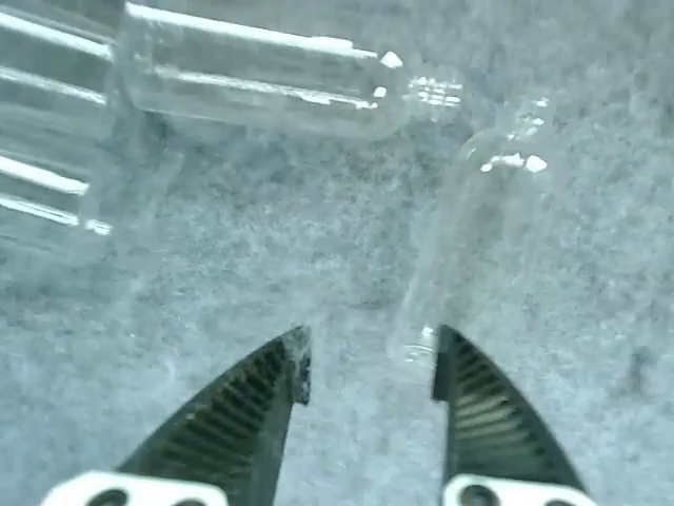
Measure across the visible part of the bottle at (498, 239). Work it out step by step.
Actual span ≈ 4.8 cm
Endpoints: (434, 217), (534, 251)
Span in the image = √((534 - 434)² + (251 - 217)²) = 106 px
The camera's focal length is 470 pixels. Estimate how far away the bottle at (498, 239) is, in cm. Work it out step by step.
Distance from the camera = focal length · actual span / span in the image = 470 · 4.8 / 106 = 21.3 cm
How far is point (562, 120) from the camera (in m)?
0.201
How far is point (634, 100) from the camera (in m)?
0.204
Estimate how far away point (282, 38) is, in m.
0.181
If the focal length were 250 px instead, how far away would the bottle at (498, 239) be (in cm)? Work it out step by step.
Distance from the camera = focal length · actual span / span in the image = 250 · 4.8 / 106 = 11.3 cm
